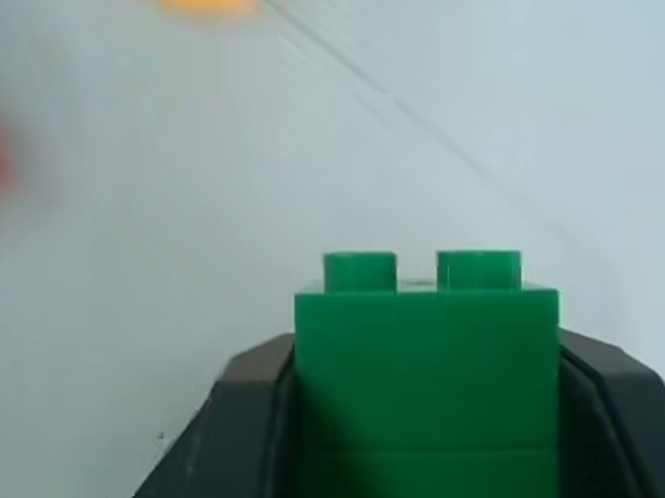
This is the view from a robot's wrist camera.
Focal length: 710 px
how far apart the green block at (426, 387) and the spot at (435, 448)
I need it in inches. Return JSON. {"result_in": 0.3}
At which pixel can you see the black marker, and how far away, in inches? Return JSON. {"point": null, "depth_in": null}
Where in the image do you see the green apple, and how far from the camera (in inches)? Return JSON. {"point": null, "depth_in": null}
